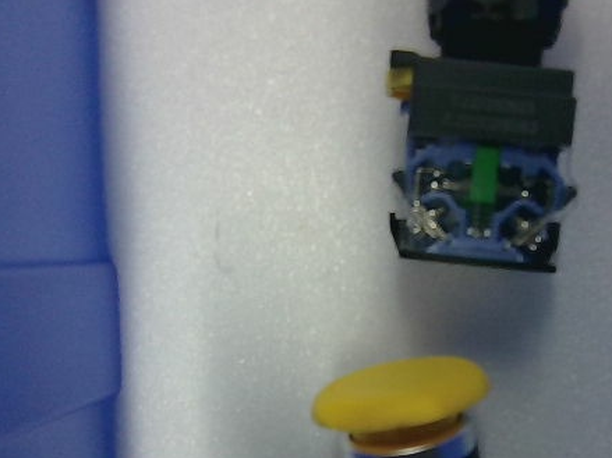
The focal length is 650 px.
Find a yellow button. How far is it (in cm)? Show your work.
Pixel: (423, 390)
Edge pixels: (313, 410), (487, 378)
Size in the image = sqrt((487 - 313)**2 + (410 - 378)**2) = 177 px
Real size ~ 4.1 cm
Distance = focal length * real size / size in the image = 650 * 4.1 / 177 = 15.1 cm
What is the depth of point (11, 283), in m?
0.121
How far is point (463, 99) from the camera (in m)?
0.125
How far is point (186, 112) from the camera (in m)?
0.156
